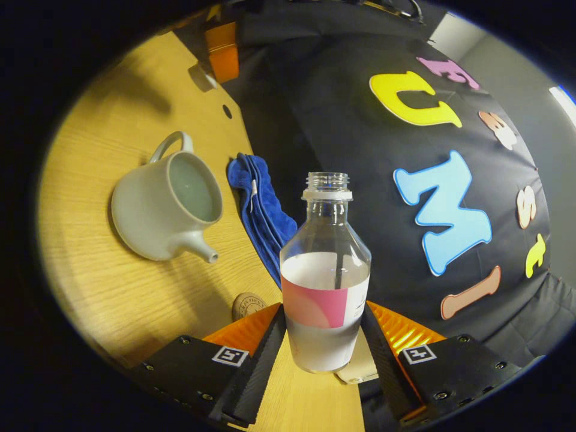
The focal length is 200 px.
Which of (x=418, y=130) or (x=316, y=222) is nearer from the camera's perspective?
(x=316, y=222)

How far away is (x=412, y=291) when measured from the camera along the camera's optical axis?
440 millimetres

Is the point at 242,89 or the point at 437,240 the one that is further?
the point at 242,89

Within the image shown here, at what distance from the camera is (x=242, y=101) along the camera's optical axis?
544 mm

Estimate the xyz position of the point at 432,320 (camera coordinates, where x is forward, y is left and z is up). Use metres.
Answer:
(0.412, -0.460, -0.401)

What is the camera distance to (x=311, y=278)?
0.099 m

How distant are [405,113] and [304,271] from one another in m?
0.677

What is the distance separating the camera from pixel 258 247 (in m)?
0.275

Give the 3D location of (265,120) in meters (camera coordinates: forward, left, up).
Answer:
(0.582, 0.091, 0.366)

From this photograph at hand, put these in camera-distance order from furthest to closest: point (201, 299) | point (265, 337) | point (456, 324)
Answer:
point (456, 324) > point (201, 299) > point (265, 337)

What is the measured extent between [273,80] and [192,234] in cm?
67.8

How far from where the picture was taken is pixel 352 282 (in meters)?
0.097

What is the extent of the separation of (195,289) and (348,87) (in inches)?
28.71

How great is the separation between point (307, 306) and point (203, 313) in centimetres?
8.0

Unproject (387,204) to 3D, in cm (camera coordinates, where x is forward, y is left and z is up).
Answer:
(47.3, -27.1, 3.6)

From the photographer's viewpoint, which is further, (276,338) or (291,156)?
(291,156)

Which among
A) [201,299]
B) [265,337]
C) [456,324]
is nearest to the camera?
[265,337]

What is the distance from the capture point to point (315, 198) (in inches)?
4.16

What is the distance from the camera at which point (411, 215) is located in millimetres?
453

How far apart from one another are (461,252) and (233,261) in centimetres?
62.5

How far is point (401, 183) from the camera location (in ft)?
1.519

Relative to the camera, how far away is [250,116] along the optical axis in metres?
0.576

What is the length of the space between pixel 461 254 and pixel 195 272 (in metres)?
0.664
